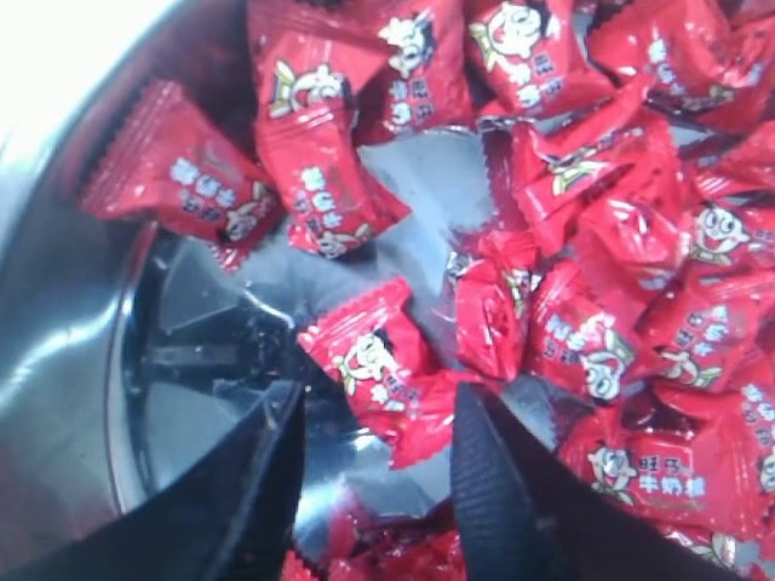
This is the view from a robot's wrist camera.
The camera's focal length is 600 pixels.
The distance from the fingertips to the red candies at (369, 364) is 0.02 m.
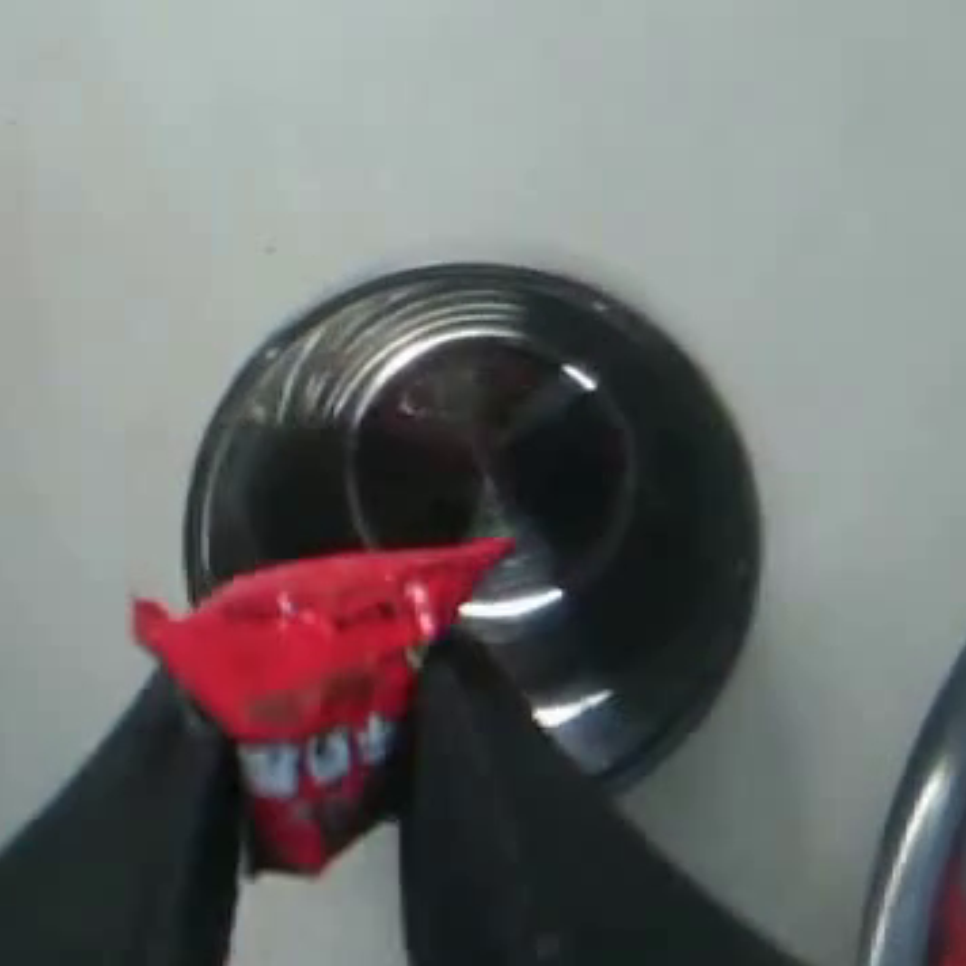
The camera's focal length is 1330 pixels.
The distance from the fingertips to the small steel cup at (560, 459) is 0.11 m.
